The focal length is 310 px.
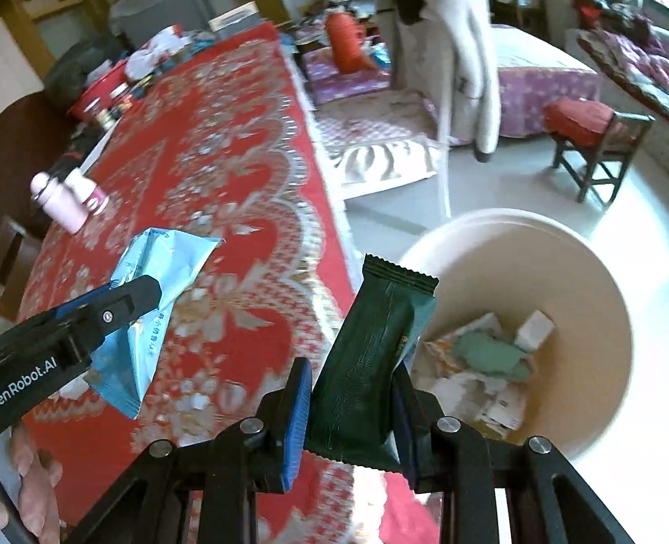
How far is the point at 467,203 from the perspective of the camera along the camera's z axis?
1151 millimetres

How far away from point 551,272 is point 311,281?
0.898ft

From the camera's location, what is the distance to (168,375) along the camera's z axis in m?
0.233

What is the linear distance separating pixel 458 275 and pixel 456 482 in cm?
33.0

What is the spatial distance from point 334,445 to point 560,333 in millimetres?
366

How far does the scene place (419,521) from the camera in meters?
0.149

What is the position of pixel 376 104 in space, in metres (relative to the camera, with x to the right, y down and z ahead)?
(0.130, -0.539, 0.875)

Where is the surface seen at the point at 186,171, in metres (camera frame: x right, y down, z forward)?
(-0.226, -0.156, 0.413)

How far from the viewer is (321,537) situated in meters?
0.139

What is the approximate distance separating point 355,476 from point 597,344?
284mm

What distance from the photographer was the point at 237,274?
268mm

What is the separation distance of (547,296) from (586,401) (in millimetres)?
147

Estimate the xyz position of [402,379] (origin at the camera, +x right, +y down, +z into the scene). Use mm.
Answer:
(23, 36, 98)

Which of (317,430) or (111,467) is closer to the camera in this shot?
(317,430)

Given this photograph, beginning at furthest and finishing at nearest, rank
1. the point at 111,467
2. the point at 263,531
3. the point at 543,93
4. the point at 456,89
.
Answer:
the point at 543,93
the point at 456,89
the point at 111,467
the point at 263,531

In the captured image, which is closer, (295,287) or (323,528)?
(323,528)

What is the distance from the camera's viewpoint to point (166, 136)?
21.76 inches

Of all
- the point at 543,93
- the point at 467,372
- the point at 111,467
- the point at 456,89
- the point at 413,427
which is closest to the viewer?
the point at 413,427

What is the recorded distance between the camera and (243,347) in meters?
0.227

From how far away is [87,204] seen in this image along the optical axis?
44.9cm

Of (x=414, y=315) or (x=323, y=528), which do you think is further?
(x=323, y=528)

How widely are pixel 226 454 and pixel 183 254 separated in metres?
0.123

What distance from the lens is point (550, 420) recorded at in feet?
0.913
